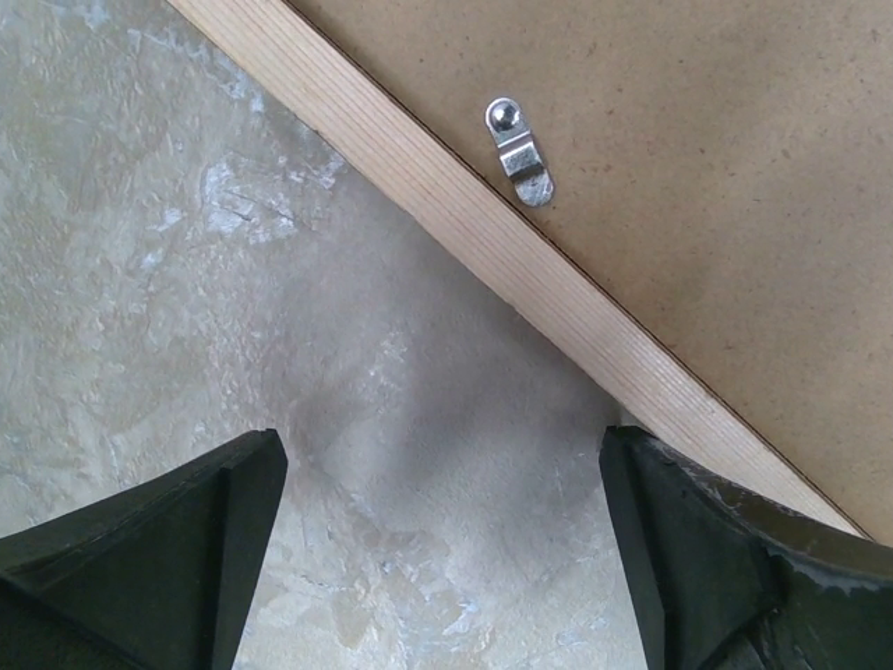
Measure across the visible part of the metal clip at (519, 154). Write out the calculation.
Physical size ≈ 2.3 cm
Opposite edges: (495, 99), (541, 204)
Apparent size = √((541 - 495)² + (204 - 99)²) = 115 px
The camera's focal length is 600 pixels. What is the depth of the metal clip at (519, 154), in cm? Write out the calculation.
Distance from the camera = focal length × physical size / apparent size = 600 × 2.3 / 115 = 12.0 cm
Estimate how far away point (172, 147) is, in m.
0.14
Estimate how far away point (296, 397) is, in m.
0.16
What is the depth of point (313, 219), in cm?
14.3
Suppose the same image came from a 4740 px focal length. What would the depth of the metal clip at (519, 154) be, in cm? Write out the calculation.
Distance from the camera = focal length × physical size / apparent size = 4740 × 2.3 / 115 = 94.8 cm
